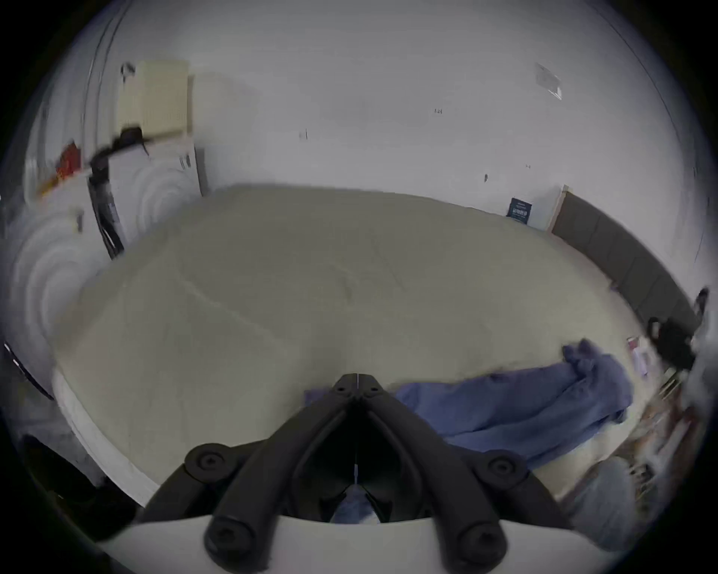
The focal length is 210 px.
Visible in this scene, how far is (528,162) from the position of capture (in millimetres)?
815

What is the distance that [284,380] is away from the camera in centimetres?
22.4

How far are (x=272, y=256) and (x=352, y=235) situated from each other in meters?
0.205

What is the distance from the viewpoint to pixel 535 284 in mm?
448

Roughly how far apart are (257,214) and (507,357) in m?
0.737

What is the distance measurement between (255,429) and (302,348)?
11.7 centimetres

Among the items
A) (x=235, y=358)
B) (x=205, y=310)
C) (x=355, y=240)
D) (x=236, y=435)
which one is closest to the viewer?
(x=236, y=435)

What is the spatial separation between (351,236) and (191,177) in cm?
99.4

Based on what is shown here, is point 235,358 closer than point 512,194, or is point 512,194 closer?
point 235,358

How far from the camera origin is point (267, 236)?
48.8 centimetres

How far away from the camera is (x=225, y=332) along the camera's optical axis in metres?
0.260

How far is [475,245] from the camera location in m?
0.575

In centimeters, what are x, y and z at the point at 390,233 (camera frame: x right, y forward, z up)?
(8.3, 55.7, 14.9)

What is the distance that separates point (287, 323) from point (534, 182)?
146.1 centimetres

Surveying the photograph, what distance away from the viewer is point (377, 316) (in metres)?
0.318

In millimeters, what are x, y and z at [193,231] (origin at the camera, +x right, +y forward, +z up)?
(-499, 494, 169)

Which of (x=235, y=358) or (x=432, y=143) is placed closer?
(x=235, y=358)

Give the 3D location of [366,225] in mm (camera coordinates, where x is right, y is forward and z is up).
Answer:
(20, 584, 177)

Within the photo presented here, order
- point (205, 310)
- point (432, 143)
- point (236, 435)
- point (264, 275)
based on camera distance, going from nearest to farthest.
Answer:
point (236, 435) < point (205, 310) < point (264, 275) < point (432, 143)

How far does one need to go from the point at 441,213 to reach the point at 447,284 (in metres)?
0.513

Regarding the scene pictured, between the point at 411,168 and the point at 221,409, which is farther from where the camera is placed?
the point at 411,168

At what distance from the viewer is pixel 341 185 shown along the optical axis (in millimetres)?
1004

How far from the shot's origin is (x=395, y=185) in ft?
3.253
